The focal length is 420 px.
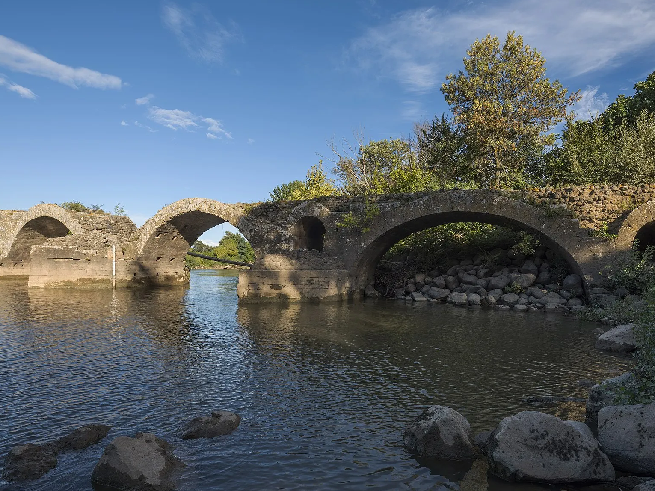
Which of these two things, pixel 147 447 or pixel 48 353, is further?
pixel 48 353

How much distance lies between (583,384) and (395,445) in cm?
362

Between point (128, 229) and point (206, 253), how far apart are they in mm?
40774

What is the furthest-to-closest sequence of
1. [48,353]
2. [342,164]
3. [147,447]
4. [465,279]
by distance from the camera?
1. [342,164]
2. [465,279]
3. [48,353]
4. [147,447]

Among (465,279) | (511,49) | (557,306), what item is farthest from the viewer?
(511,49)

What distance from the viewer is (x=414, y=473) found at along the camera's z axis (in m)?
3.72

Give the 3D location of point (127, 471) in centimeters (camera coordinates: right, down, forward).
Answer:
(-161, 182, 338)

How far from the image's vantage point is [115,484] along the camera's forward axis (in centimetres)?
338

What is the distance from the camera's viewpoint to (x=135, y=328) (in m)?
10.5

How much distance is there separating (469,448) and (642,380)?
2068 millimetres

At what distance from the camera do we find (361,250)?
16564 mm

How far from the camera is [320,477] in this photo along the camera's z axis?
3653 mm

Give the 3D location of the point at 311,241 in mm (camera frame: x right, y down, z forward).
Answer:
(-752, -199, 19593)

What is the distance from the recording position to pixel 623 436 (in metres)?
3.69

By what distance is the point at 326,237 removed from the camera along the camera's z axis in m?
17.2

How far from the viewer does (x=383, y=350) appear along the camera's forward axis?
843 centimetres

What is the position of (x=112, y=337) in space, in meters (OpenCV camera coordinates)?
(-4.72, 2.03, 9.26)

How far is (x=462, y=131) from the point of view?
88.9 feet

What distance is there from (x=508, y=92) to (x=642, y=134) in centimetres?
1002

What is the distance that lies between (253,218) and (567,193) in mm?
12164

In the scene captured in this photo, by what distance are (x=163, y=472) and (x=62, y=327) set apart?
8.52 metres

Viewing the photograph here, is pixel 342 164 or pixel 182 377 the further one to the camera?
pixel 342 164

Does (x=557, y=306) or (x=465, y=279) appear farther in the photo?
(x=465, y=279)
